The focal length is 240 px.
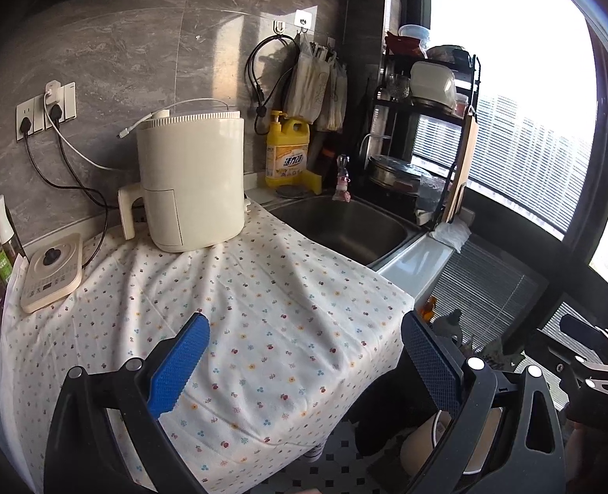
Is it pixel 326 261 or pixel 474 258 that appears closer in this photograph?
pixel 326 261

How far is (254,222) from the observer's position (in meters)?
0.533

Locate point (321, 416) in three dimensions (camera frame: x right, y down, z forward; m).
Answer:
(0.024, 0.231, 0.270)

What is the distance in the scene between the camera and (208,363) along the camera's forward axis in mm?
255

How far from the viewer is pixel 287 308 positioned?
1.145ft

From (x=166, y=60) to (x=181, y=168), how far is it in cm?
34.8

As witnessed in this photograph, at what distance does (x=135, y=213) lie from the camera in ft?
1.474

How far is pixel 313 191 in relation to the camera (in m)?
0.752

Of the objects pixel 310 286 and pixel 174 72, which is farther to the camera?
pixel 174 72

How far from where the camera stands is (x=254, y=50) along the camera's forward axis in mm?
507

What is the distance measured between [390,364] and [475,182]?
2.250 ft

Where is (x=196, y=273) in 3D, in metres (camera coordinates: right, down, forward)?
(-0.186, 0.046, 0.389)

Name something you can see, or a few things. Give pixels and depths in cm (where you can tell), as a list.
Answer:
- induction hob [51,274]
- flowered cloth [265,309]: 34.3 cm
- sink [344,227]: 77.2 cm
- wall sockets [39,118]
- cream air fryer [190,176]: 35.7 cm

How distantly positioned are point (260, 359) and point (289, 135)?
2.026ft

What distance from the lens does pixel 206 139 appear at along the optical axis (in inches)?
13.44

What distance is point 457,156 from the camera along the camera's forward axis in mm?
493

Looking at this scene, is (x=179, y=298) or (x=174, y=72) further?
(x=174, y=72)

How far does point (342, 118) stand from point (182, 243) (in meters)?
0.651
